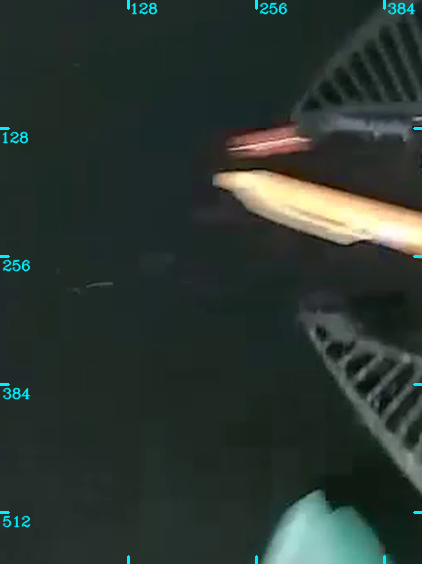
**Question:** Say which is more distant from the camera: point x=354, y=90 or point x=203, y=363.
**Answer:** point x=203, y=363

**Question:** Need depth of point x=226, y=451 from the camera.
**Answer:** 30.7 cm

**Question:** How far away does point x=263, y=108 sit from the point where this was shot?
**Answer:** 30.3 cm

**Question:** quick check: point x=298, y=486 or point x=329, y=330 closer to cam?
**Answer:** point x=329, y=330

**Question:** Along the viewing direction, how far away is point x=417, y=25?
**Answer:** 9.7 cm

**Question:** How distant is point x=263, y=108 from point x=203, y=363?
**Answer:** 10.8 cm

